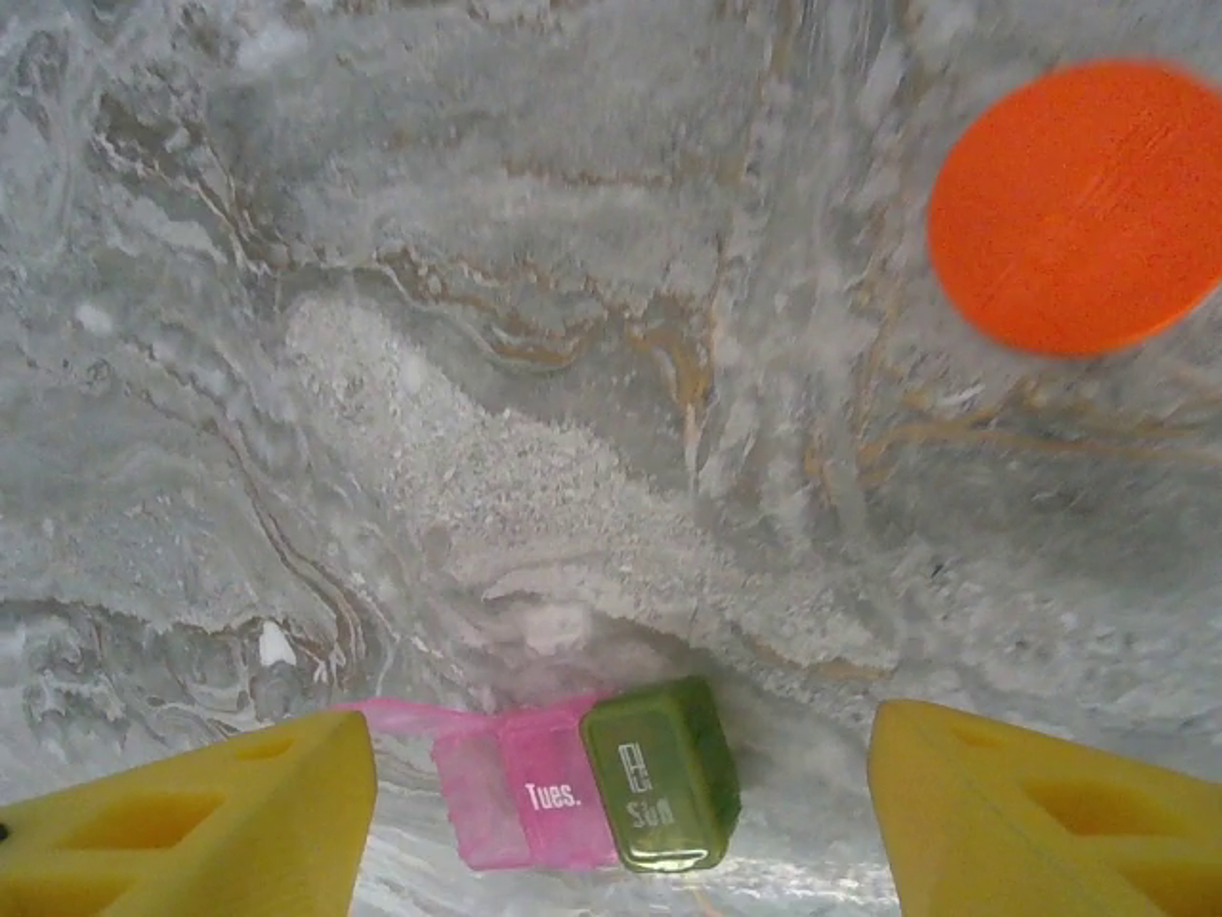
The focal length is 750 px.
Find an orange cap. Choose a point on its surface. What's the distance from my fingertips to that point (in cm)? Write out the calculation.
Where the fingertips would meet: at (622, 741), depth ≈ 9.3 cm
Orange cap: at (1075, 209), depth ≈ 13.1 cm
Forward = object depth - fingertip depth = 13.1 - 9.3 = 3.8 cm
Right of the fingertips ≈ 8.1 cm
Down from the fingertips ≈ -8.0 cm
Straight-line distance = √(forward² + right² + down²) = √(3.8² + 8.1² + (-8.0)²) = 12.0 cm
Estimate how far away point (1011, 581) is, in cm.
15.7
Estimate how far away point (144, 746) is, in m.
0.338
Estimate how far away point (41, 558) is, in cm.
37.7
